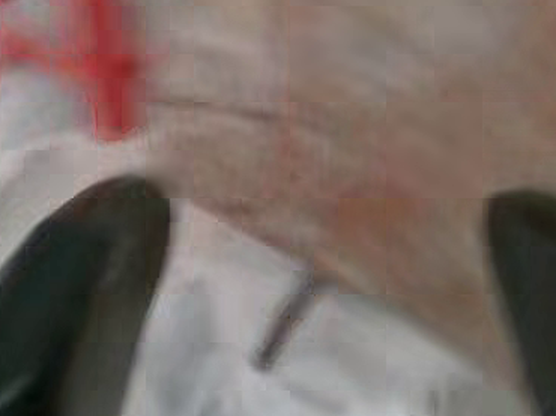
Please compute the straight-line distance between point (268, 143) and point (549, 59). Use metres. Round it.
Estimated: 0.27 metres.
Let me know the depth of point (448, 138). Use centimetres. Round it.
Around 46 centimetres.
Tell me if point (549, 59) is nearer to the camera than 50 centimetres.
yep
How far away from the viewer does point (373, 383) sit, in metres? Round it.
0.80 metres, roughly.
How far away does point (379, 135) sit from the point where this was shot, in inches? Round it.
It's about 19 inches away.
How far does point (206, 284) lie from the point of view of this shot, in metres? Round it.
Approximately 0.86 metres.
